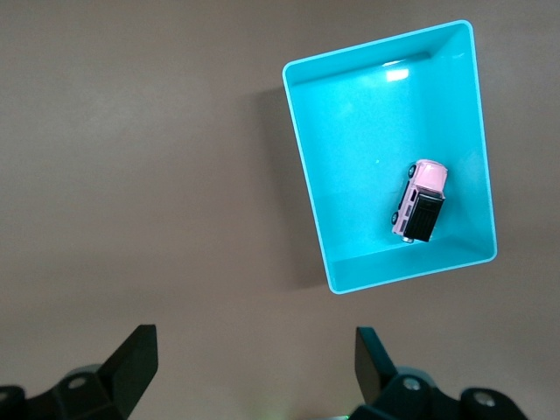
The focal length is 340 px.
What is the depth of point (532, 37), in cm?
51.1
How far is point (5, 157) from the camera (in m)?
0.552
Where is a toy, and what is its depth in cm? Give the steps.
Pixel: (415, 218)
Edge pixels: (402, 195), (440, 208)
Apparent size = √((440 − 402)² + (208 − 195)²) = 40 px
True size ≈ 6.0 cm
Depth = focal length × true size ÷ apparent size = 340 × 6.0 ÷ 40 = 51.0 cm
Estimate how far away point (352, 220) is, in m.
0.568
